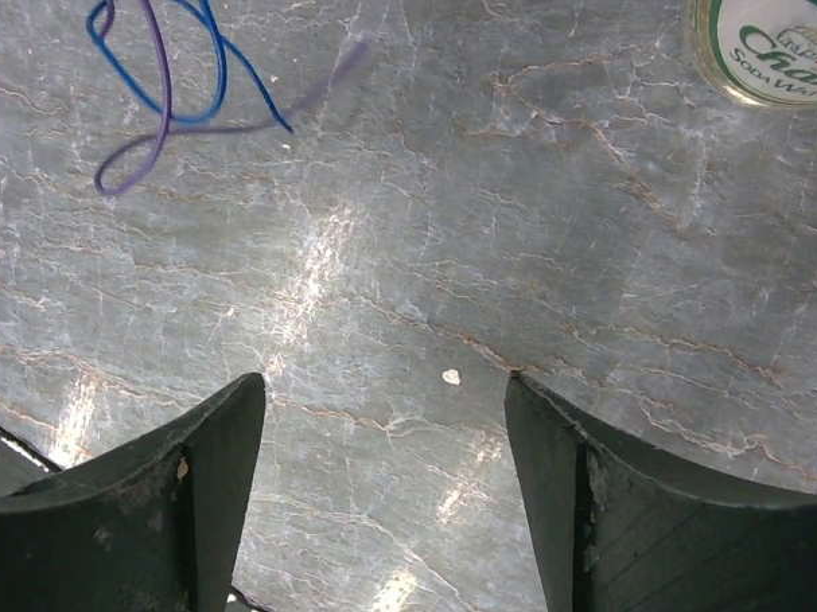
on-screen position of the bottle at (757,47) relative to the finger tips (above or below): above
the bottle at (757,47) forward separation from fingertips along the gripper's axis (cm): 4.7
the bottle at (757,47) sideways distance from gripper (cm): 9.0 to the right
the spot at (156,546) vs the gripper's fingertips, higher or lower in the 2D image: lower
